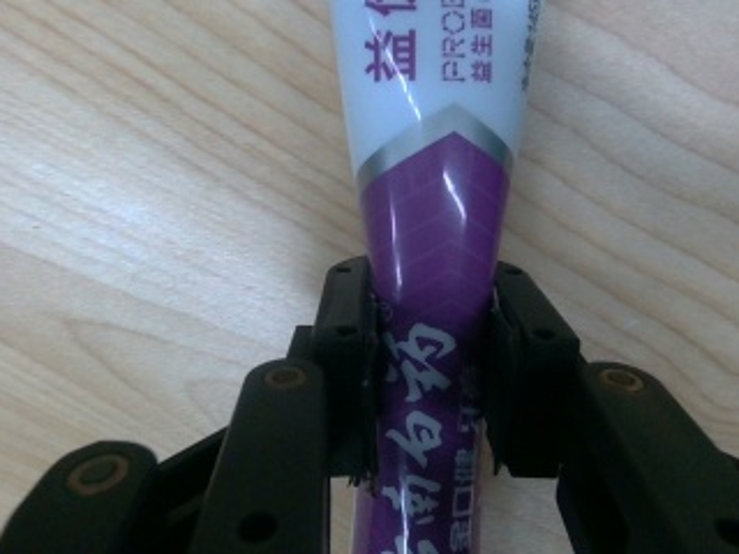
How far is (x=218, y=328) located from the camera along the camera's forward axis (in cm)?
11.7

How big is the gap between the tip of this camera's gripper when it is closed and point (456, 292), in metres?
0.033

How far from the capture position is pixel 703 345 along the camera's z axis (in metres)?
0.117

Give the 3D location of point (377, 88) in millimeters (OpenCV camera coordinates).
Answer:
(1, -29, 76)

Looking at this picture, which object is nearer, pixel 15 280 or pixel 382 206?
pixel 382 206

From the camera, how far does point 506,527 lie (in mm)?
127

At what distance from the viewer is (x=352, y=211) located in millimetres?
111

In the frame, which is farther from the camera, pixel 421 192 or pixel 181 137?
pixel 181 137

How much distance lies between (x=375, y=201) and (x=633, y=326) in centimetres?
7.4

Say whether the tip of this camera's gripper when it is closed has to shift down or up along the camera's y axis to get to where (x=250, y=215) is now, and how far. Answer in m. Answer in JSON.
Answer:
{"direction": "up", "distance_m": 0.020}

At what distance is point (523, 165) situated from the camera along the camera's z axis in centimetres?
10.9

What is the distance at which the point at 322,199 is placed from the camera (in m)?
0.111

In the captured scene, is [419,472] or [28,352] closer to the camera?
[419,472]

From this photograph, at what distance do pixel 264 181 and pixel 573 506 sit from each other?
85 millimetres

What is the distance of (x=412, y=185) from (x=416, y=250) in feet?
0.033

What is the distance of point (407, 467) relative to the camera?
0.082 metres

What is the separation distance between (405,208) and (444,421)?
3.5 cm

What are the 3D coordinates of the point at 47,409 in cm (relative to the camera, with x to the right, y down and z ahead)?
(-7.8, 3.2, 12.2)

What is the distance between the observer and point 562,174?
0.109 m

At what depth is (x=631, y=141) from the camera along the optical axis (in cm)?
10.7

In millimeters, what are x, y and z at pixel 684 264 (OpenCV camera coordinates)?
(72, -3, 113)

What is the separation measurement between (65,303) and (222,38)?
0.229ft

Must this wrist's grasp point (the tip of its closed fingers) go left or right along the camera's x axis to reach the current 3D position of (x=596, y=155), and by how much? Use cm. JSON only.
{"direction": "right", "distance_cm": 4.0}

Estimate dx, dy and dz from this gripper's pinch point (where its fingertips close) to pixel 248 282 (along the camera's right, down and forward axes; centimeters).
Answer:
(-3.7, -0.5, 0.3)

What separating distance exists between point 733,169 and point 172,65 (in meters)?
0.123
